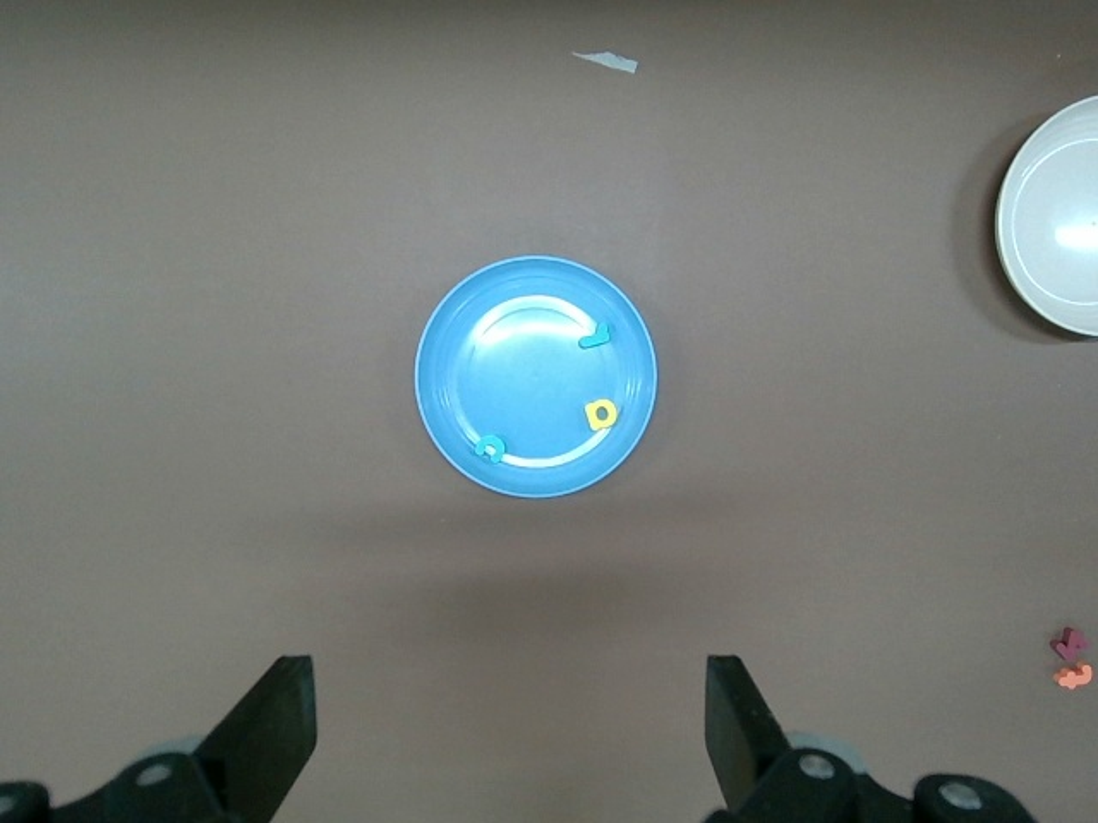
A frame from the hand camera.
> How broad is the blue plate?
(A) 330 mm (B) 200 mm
(B) 200 mm
